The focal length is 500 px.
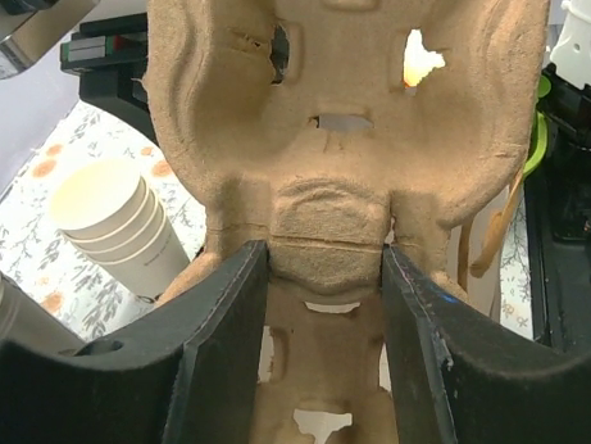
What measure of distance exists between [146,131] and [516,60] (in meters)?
0.149

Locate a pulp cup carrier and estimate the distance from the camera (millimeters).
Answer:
(345, 62), 149 millimeters

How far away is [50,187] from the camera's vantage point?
0.737 metres

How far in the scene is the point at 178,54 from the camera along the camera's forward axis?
11.9cm

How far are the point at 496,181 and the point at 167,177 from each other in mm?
616

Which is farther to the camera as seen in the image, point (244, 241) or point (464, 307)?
point (244, 241)

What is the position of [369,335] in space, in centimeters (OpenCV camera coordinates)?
(2.5, 3.8, 16.9)

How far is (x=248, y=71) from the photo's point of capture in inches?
5.56

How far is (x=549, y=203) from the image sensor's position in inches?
20.65

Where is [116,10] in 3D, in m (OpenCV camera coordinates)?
(-0.062, -0.073, 0.174)

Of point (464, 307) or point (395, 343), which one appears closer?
point (464, 307)

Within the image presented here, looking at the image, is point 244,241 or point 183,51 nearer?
point 183,51

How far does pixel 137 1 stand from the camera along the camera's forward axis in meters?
0.164

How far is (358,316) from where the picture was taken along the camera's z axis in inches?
6.57

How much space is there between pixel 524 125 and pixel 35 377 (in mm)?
114

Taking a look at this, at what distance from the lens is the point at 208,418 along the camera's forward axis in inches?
3.21

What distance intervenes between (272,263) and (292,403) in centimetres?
6.6

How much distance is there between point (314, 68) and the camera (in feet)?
0.494
